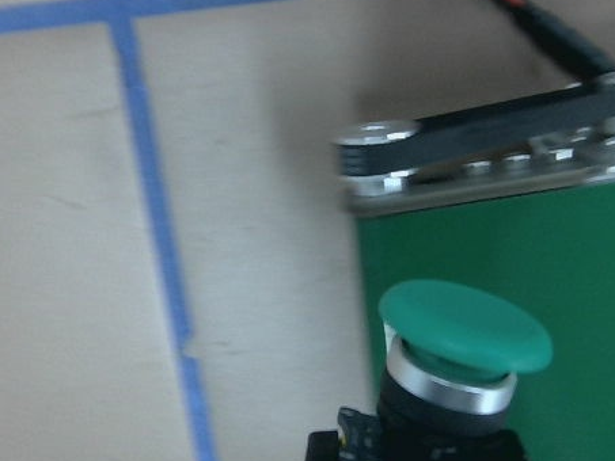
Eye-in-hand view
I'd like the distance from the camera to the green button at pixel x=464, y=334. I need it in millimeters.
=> 145 millimeters
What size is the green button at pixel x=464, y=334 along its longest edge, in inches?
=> 1.7 inches
